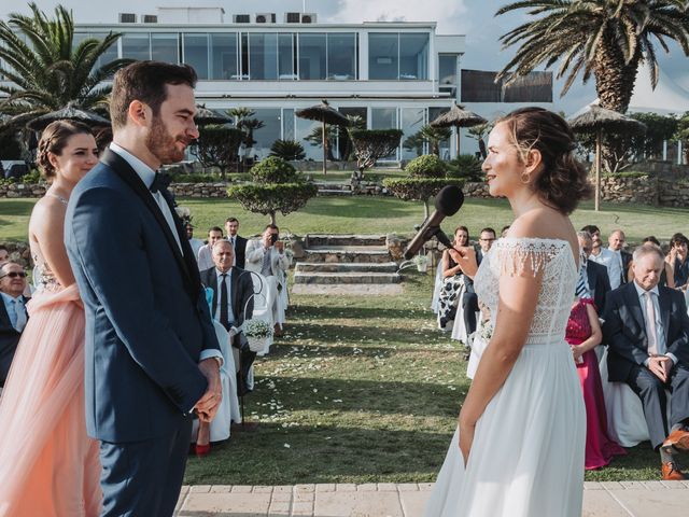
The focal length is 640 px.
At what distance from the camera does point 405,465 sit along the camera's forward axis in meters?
4.99

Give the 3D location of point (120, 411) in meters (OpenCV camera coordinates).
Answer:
(-0.77, 0.52, 2.20)

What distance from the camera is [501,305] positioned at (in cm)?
237

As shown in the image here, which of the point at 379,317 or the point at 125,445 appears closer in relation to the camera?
the point at 125,445

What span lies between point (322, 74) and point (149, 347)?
35.3 metres

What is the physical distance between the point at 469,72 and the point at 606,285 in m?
39.8

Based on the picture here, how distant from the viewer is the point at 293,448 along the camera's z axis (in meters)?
5.44

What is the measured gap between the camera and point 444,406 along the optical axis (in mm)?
6613

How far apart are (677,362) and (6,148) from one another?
1318 inches

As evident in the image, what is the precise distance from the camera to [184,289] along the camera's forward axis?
2410mm

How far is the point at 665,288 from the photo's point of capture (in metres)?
5.61

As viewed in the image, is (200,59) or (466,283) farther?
(200,59)

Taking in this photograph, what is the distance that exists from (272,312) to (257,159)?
74.9 feet

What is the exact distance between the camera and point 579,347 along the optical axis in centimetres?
546

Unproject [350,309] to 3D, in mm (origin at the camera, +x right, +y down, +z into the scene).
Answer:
(113, 975, 12250)

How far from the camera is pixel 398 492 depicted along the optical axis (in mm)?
4117

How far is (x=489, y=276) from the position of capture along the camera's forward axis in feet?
8.24

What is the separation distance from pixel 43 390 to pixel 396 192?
16426mm

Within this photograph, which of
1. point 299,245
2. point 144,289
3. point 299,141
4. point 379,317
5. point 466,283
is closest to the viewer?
point 144,289

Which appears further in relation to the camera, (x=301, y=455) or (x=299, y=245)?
(x=299, y=245)

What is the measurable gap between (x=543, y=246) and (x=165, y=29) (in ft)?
120

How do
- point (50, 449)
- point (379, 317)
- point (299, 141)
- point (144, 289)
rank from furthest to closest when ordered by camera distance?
1. point (299, 141)
2. point (379, 317)
3. point (50, 449)
4. point (144, 289)

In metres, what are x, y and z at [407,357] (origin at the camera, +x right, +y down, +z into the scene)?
(0.86, 1.34, 8.76)
